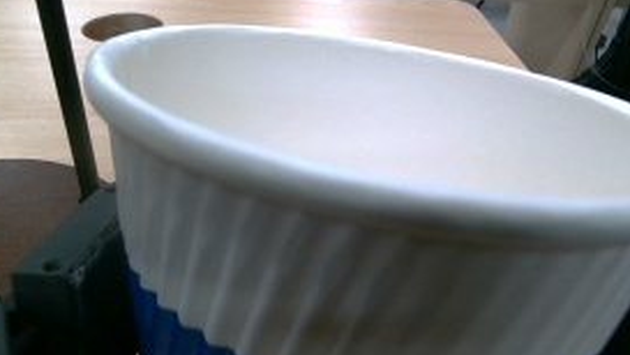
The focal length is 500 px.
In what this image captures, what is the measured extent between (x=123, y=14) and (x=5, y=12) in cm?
7.6

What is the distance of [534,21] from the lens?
71.61 inches

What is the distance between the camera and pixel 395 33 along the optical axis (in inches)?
13.23

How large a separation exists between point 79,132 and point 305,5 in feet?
0.825

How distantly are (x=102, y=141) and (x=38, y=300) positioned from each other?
0.542 feet

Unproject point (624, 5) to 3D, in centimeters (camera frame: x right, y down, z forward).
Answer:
(87.8, -48.9, 142.5)

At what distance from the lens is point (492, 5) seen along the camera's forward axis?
2334mm

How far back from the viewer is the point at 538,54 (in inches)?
70.96

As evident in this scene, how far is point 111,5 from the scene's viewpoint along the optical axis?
0.345m

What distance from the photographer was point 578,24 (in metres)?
1.545

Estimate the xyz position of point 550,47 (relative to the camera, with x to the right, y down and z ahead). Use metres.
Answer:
(0.803, -0.446, 1.716)

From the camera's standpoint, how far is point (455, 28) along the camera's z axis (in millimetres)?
351

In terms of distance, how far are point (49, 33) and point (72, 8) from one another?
0.236m

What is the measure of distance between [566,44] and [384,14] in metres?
1.500

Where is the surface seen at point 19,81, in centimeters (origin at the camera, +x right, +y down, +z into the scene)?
(-15.3, -5.0, 25.5)

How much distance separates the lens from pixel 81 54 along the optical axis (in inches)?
11.16

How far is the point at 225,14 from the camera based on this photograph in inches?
13.62
